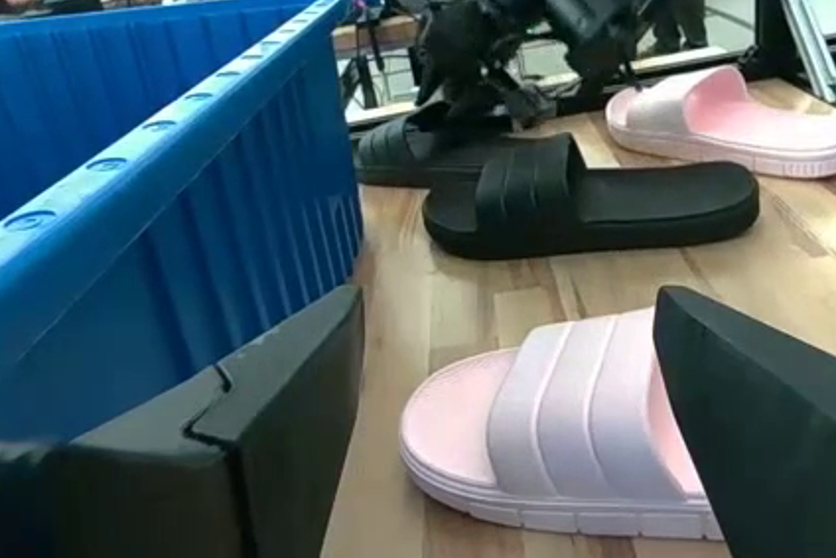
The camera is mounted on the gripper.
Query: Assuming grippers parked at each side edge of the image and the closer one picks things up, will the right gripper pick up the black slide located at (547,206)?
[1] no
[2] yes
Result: 2
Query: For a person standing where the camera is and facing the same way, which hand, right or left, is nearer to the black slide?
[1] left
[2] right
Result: 2
